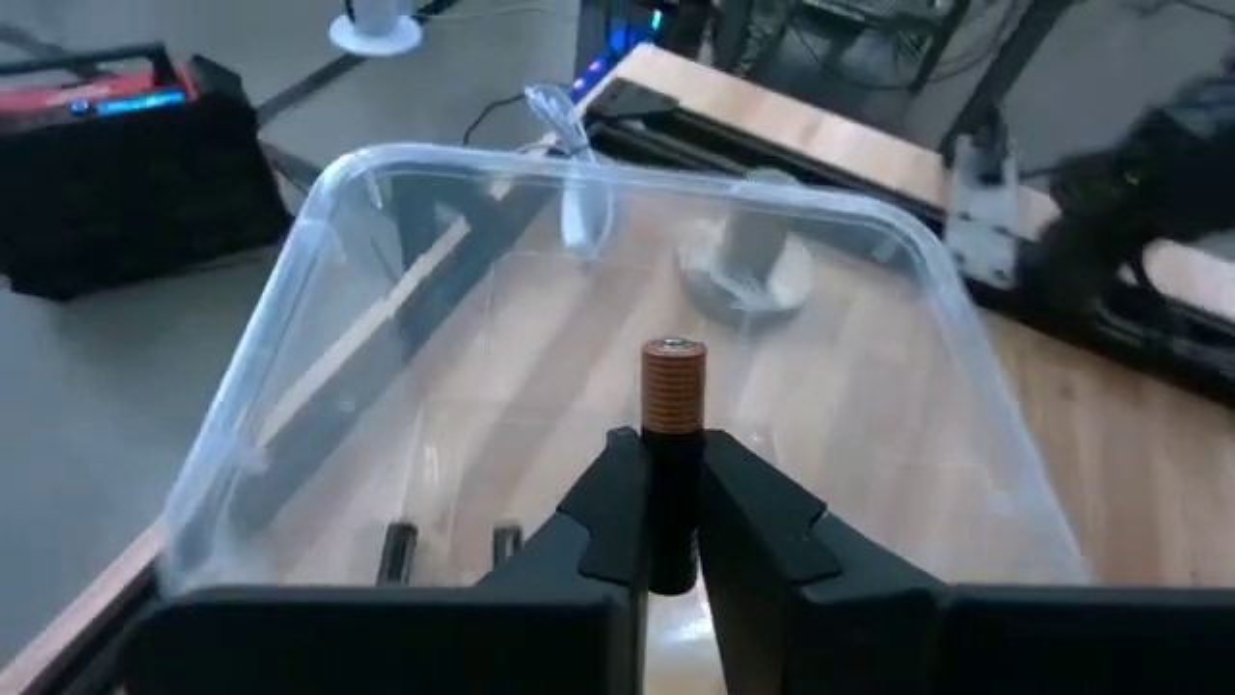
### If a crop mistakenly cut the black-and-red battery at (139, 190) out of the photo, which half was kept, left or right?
Right.

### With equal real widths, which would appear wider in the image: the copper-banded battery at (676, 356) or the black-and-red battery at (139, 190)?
The copper-banded battery.

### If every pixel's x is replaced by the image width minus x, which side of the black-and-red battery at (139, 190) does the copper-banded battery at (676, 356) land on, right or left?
Left.

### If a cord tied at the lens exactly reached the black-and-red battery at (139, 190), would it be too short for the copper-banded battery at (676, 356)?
No.

